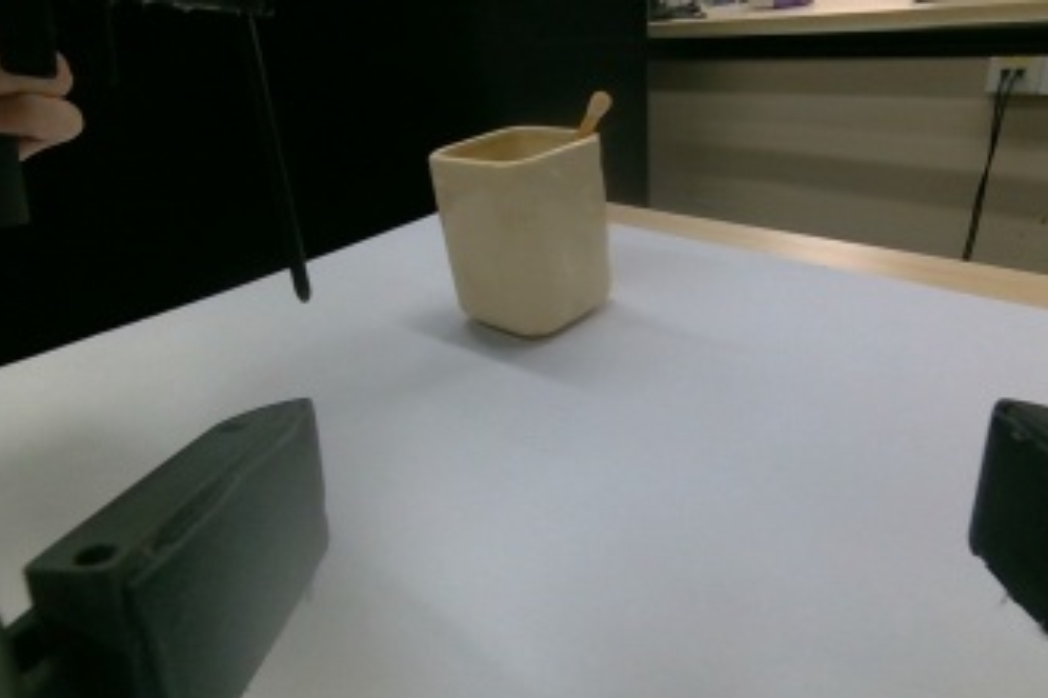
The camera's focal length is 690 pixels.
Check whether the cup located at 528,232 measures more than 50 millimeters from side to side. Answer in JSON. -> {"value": true}
